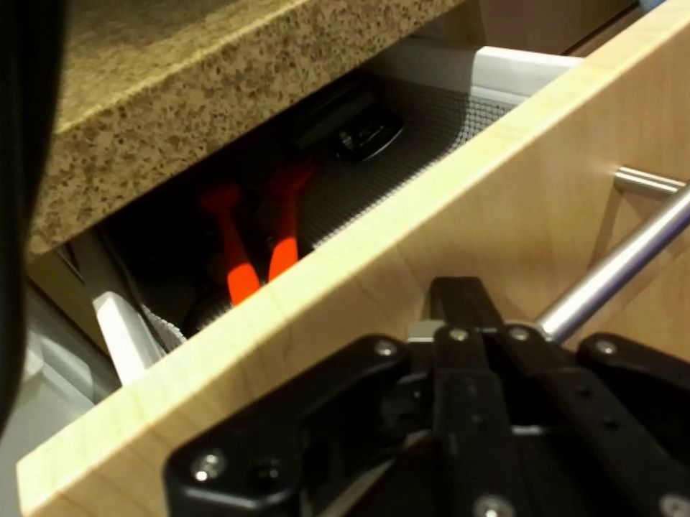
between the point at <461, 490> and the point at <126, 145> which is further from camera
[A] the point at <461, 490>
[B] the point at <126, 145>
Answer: [B]
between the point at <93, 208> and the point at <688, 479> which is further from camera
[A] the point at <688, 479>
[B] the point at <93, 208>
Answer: [B]
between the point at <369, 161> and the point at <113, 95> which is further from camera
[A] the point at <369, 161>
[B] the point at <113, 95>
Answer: [A]
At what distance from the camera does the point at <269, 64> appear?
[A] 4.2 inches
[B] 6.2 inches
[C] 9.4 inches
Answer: [C]
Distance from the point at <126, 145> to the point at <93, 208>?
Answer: 1.2 inches
